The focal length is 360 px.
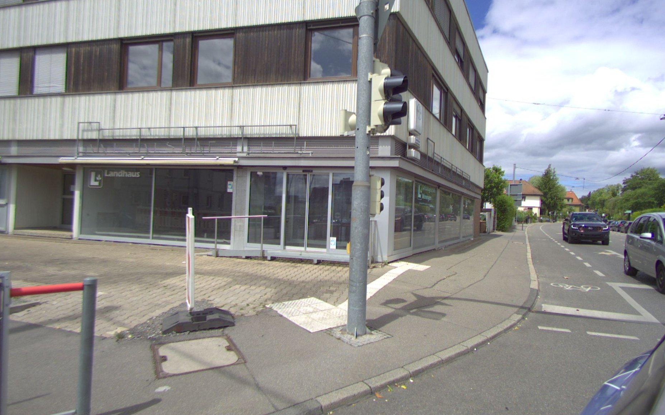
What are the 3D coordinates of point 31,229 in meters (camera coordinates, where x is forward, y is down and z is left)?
(12.26, 0.74, 10.41)

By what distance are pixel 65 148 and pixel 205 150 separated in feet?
16.9

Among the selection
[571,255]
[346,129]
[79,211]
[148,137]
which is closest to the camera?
[346,129]

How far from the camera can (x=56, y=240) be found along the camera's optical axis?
1063cm

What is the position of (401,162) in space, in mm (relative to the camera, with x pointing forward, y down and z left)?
(8674, -1042, -1676)

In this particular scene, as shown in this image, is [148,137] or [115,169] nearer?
[148,137]

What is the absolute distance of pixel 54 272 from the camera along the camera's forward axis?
6.37 m

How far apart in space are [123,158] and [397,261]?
8209mm

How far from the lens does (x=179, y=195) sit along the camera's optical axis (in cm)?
1589

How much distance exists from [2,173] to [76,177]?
3648mm

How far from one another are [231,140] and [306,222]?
313 centimetres

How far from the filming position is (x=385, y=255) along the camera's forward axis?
893cm

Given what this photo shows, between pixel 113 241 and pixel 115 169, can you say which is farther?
pixel 115 169

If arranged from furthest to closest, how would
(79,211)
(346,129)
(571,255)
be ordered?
(571,255) → (79,211) → (346,129)

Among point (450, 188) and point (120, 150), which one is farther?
point (450, 188)

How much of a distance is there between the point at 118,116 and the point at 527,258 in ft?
45.7

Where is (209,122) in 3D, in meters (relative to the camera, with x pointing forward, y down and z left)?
(10.08, -2.32, 3.49)

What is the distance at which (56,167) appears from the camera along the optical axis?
43.0 feet

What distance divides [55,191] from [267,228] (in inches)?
364

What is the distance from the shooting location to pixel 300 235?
13.2 metres

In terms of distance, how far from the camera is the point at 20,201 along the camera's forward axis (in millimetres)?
12051

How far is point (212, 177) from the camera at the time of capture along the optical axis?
1830 cm

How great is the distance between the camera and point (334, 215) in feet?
71.4
